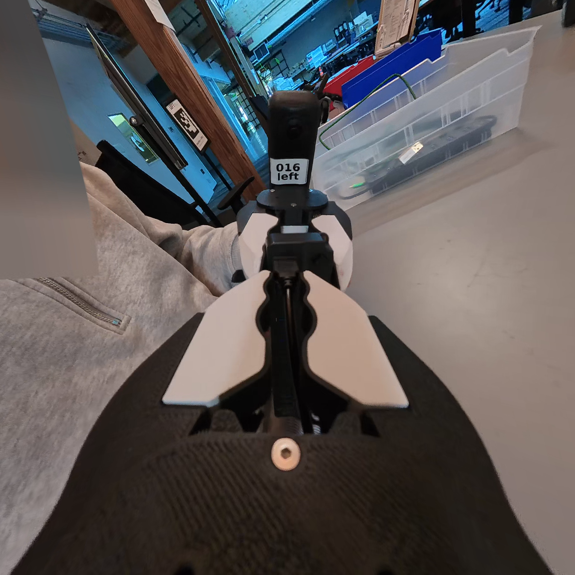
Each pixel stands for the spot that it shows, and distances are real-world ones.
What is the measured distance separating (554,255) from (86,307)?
0.394 metres

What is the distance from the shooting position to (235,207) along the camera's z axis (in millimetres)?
1110

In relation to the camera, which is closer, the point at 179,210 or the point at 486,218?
the point at 486,218

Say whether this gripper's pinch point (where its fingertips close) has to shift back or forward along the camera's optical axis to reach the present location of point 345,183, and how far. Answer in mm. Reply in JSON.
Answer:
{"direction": "forward", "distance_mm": 239}

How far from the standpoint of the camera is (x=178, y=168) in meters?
0.781

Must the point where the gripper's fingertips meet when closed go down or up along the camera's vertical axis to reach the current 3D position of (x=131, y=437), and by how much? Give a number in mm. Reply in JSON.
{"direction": "down", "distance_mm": 42}

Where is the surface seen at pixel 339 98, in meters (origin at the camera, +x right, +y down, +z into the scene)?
(0.211, -0.769, 0.981)

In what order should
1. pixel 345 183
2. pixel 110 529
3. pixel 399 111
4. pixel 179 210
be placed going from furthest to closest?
pixel 179 210
pixel 345 183
pixel 399 111
pixel 110 529

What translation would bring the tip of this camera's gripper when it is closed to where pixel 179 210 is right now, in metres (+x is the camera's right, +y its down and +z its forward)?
(-0.447, -0.311, 0.854)

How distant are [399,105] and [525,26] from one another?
52.0 cm

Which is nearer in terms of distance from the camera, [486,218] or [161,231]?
[486,218]

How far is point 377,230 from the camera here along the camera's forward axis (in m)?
0.335

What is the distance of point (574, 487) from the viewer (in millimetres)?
115

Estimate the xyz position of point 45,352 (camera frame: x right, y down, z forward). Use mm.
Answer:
(-175, 47, 175)

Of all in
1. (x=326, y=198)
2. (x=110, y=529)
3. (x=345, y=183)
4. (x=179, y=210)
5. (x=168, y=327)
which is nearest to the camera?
(x=110, y=529)

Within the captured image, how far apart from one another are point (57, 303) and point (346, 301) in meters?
0.231

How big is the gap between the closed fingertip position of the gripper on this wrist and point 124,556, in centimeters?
12.1

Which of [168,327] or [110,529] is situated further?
[168,327]

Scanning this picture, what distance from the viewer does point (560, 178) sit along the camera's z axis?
24.0cm

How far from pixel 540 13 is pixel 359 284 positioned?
357.3cm

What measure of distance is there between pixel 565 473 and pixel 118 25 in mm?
6919

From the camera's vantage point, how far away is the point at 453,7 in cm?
294.8

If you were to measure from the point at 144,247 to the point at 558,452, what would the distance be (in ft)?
1.243

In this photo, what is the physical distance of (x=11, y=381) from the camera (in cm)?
15.4

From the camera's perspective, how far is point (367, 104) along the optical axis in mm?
479

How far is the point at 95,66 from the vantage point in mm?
3816

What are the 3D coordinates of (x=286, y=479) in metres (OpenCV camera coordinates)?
(0.000, 0.037, 0.047)
